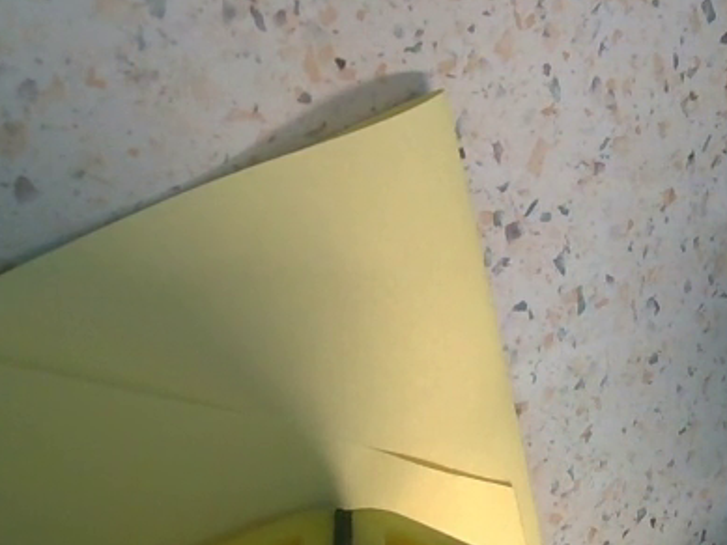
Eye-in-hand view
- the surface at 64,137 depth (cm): 6.6
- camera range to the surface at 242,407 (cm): 8.2
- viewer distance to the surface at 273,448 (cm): 8.5
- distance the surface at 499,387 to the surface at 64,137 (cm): 7.2
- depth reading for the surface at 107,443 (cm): 7.3
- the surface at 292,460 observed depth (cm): 8.7
